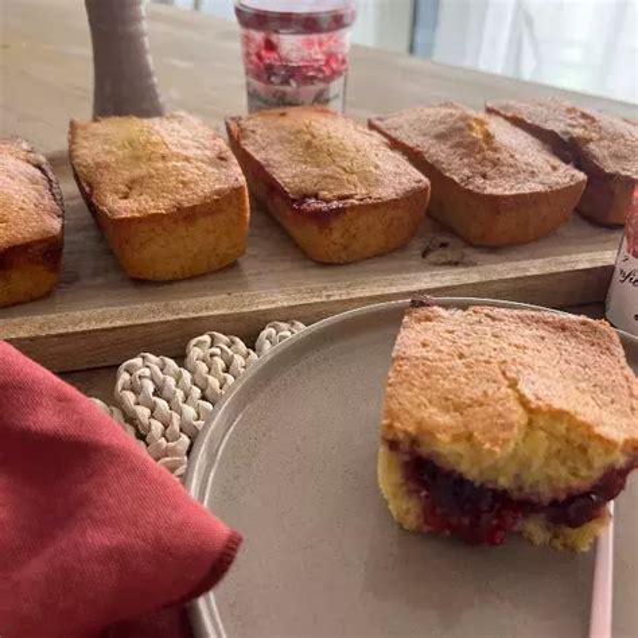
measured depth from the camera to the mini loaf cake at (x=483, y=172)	457 millimeters
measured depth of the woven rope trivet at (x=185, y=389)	376 millimeters
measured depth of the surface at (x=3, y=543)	309 millimeters
